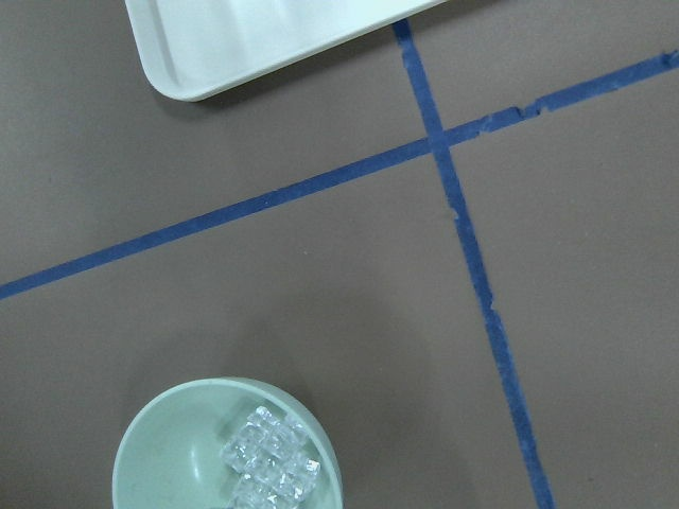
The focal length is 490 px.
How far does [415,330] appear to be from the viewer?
29.9 centimetres

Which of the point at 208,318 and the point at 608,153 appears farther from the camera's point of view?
the point at 208,318

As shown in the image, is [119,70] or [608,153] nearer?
[608,153]

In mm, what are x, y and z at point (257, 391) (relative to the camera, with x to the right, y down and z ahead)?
(-45, 75, 264)

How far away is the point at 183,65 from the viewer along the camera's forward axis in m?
0.326

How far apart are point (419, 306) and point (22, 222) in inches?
11.48

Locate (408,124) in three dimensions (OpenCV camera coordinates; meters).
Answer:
(0.041, -0.078, 0.298)

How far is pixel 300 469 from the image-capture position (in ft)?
0.986

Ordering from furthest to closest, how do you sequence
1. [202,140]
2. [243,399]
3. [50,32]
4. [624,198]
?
[50,32], [202,140], [243,399], [624,198]

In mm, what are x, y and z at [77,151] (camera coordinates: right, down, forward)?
(-186, -72, 346)

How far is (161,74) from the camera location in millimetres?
323

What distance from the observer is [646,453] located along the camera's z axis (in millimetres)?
274

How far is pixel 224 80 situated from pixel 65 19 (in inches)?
5.34

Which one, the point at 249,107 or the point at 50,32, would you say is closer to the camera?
the point at 249,107

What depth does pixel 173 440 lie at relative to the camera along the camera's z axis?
0.306 m

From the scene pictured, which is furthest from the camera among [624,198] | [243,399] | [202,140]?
[202,140]

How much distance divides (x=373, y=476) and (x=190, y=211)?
0.208m

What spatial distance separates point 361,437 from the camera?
1.009 ft

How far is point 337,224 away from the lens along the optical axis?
0.308 metres

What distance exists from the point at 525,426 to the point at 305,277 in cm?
15.9

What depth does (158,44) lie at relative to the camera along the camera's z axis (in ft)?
1.073

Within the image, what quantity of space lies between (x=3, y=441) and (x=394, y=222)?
333 mm

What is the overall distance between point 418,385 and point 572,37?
0.221m
